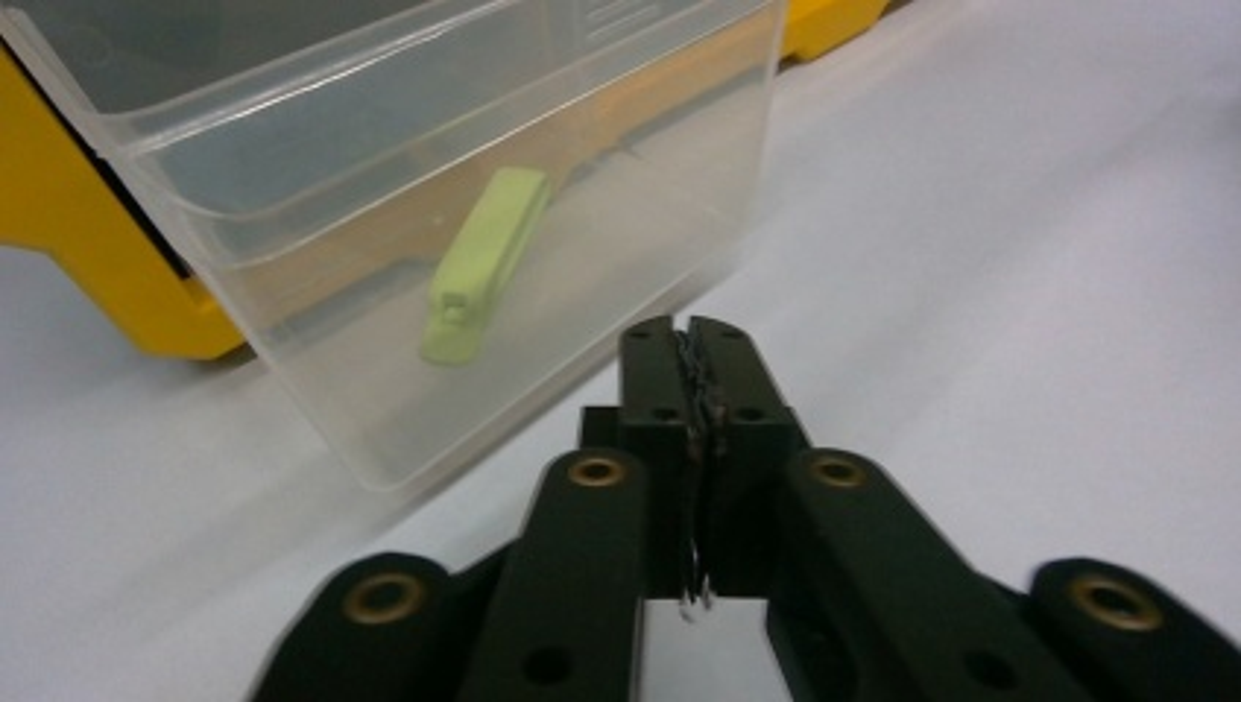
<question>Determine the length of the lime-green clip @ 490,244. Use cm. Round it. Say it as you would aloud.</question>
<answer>Four centimetres.</answer>
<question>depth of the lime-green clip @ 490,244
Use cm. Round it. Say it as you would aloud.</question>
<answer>Ten centimetres.</answer>
